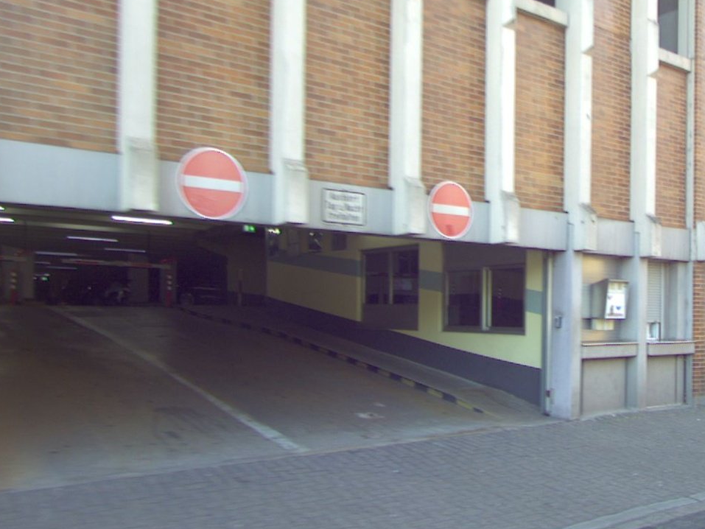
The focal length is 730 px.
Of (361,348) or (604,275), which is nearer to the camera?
(604,275)

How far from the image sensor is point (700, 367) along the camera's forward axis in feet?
33.1

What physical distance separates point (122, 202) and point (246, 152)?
122 cm

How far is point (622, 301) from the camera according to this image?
30.5 ft

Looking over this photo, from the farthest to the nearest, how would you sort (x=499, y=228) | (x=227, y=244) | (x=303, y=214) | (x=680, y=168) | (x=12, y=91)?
1. (x=227, y=244)
2. (x=680, y=168)
3. (x=499, y=228)
4. (x=303, y=214)
5. (x=12, y=91)

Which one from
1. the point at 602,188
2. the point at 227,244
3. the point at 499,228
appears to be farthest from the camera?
the point at 227,244

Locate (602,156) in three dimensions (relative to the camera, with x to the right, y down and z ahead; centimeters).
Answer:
(330, -138, 937)

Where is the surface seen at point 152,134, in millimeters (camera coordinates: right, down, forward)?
(-1574, -999, 6267)

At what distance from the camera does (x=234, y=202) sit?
6728 mm

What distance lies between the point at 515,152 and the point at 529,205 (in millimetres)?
627

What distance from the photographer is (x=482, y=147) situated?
27.4ft

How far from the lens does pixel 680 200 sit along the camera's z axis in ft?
33.4

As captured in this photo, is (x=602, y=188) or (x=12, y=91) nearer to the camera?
(x=12, y=91)

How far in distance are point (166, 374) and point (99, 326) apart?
4536mm

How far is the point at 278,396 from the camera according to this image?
9.34 m

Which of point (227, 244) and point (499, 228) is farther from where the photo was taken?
point (227, 244)

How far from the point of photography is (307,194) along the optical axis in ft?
22.4

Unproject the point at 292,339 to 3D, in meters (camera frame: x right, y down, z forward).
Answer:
(-1.08, 1.36, 14.06)

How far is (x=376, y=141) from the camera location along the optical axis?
765cm

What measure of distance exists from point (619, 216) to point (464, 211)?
8.85 ft

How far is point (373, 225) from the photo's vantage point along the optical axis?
748 cm

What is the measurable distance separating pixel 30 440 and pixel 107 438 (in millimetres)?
647

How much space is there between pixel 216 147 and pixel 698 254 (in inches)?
280
